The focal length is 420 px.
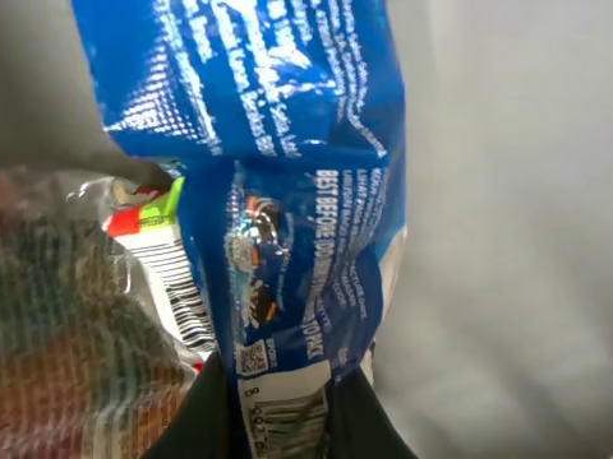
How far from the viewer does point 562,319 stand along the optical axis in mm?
130

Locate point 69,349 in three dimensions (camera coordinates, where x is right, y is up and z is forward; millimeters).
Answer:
(-59, -30, 99)

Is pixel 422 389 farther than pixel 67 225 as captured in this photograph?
Yes

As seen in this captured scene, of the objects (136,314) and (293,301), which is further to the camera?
(136,314)

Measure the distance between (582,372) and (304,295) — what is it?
0.387 ft

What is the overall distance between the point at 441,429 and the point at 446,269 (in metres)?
0.056

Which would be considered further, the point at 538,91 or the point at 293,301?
the point at 538,91

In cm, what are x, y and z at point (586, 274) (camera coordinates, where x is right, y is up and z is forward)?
(8.1, -1.3, 12.6)

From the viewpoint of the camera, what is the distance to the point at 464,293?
0.122 metres

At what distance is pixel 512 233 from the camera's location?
0.118 meters

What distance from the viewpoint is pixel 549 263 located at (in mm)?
123

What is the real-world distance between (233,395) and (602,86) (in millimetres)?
113

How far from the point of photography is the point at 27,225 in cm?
9.9

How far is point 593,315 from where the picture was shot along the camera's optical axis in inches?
5.17

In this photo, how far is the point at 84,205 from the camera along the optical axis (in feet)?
0.340

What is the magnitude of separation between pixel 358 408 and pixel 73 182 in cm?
8.9

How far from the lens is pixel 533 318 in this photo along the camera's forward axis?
0.420ft

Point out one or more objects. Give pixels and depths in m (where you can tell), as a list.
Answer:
- clear wrapper (19, 318)
- blue packet (286, 191): 0.066 m
